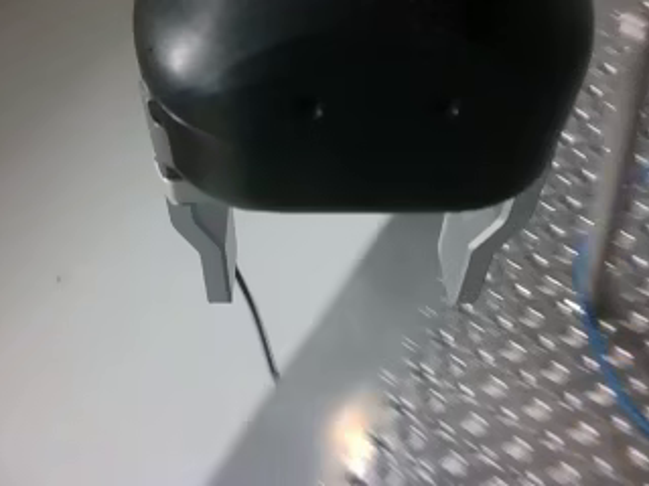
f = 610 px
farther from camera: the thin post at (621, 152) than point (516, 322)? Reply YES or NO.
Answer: NO.
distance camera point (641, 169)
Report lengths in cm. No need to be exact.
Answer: Around 34 cm.
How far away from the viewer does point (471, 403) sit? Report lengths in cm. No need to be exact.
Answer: About 29 cm.
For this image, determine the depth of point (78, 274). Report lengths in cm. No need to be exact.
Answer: Close to 39 cm.
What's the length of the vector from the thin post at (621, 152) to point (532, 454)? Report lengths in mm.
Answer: It's about 134 mm.
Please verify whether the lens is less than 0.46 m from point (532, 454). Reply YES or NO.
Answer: YES.
